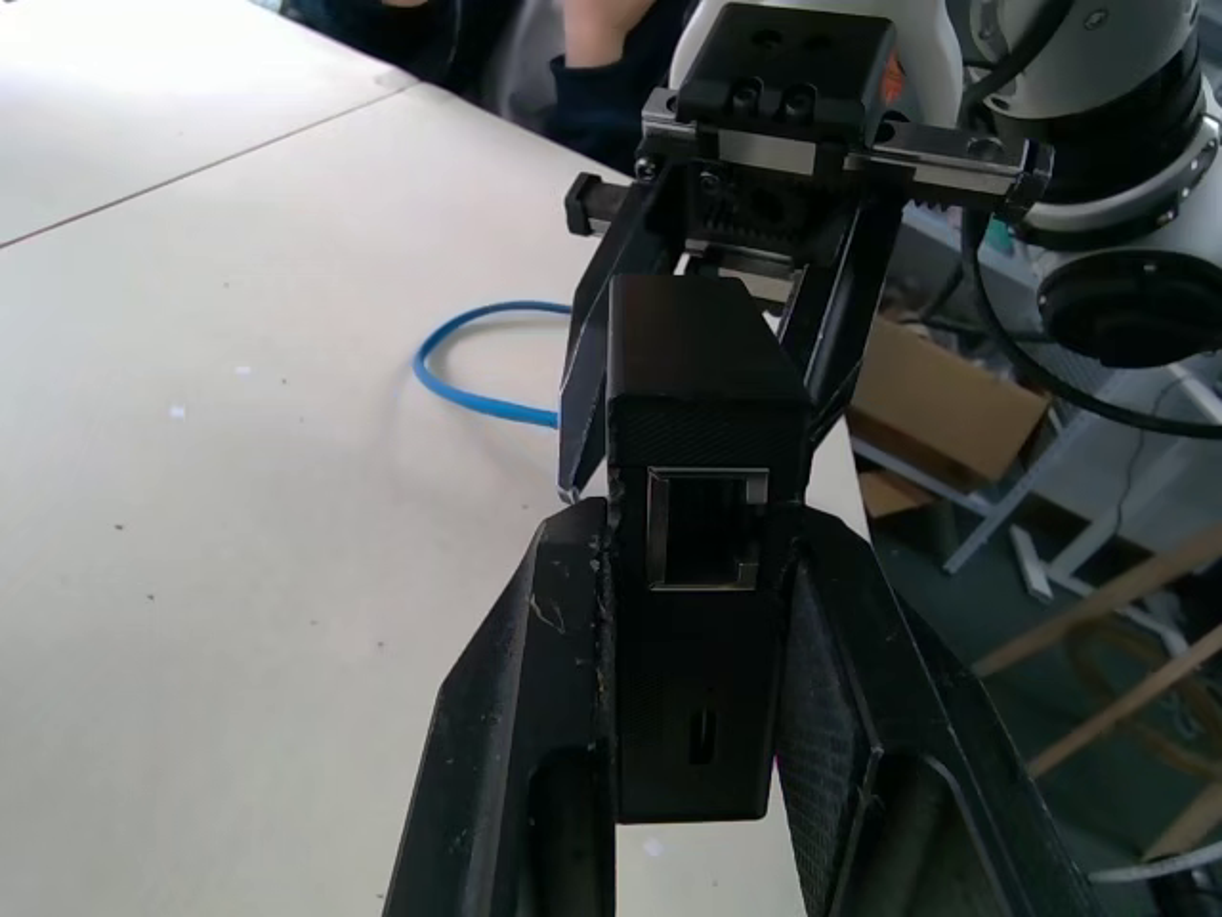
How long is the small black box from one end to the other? 72 mm.
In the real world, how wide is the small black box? 19 mm.
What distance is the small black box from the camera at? 82 mm.
